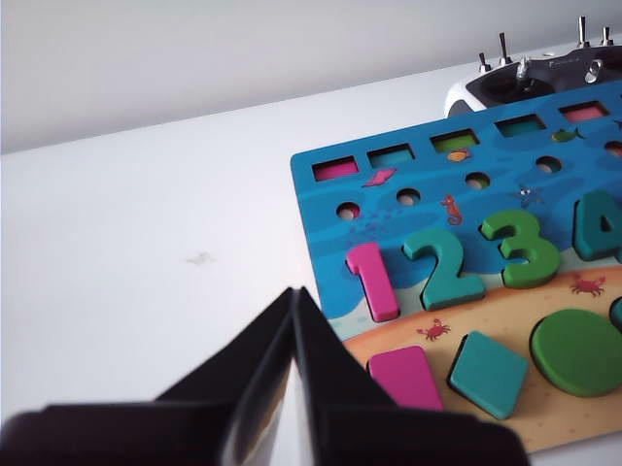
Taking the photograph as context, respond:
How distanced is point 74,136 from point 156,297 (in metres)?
0.323

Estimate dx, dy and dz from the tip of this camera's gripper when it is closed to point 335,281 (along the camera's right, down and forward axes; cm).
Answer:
(1.4, 0.1, 7.2)

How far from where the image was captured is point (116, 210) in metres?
0.358

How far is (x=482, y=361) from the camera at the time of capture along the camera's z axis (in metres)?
0.173

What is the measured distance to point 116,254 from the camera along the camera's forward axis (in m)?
0.312

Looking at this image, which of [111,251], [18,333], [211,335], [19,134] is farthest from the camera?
[19,134]

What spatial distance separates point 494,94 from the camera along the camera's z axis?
0.309 meters

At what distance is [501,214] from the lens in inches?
8.45

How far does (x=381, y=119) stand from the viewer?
43.9 cm

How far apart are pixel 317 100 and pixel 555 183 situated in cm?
31.8

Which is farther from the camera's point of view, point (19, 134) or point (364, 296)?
point (19, 134)

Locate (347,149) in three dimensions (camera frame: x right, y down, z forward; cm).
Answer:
(1.8, -5.1, 25.9)

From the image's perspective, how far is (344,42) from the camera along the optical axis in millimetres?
503

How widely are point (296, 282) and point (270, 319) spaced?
0.152m

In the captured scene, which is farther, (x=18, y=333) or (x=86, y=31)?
(x=86, y=31)

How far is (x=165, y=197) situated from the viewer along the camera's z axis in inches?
14.30

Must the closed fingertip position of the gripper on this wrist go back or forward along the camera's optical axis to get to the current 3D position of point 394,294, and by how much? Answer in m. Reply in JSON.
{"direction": "forward", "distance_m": 0.057}

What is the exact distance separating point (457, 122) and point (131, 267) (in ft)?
0.755

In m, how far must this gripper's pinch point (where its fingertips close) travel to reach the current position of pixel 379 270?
0.073

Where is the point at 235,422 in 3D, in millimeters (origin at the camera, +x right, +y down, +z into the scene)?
(-16, 36, 84)

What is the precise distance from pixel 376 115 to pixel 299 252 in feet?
0.734

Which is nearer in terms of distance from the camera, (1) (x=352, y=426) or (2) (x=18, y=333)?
(1) (x=352, y=426)

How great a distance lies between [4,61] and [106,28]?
0.350ft

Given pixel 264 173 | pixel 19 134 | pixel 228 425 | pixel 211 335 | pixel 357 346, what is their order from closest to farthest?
pixel 228 425, pixel 357 346, pixel 211 335, pixel 264 173, pixel 19 134

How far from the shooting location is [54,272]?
309 millimetres

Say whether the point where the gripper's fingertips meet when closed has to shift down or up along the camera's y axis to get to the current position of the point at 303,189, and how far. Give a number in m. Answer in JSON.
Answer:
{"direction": "up", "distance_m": 0.046}

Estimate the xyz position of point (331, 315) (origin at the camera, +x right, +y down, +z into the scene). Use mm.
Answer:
(6, 36, 199)
